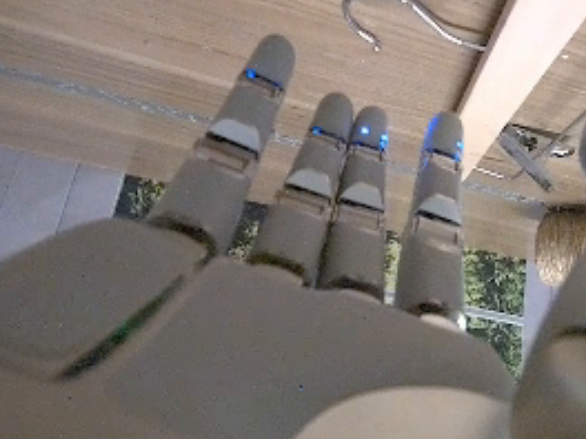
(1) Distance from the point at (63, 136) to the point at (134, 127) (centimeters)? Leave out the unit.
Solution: 11.9
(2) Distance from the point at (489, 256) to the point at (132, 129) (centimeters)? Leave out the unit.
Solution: 49.9
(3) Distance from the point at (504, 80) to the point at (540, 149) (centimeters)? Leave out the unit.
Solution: 11.7
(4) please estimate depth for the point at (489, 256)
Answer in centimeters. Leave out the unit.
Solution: 70.5
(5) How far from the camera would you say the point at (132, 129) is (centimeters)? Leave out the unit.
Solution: 49.6
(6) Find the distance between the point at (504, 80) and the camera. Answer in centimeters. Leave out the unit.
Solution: 22.1
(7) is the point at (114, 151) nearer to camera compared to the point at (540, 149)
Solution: Nope
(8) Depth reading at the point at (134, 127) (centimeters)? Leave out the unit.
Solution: 48.8
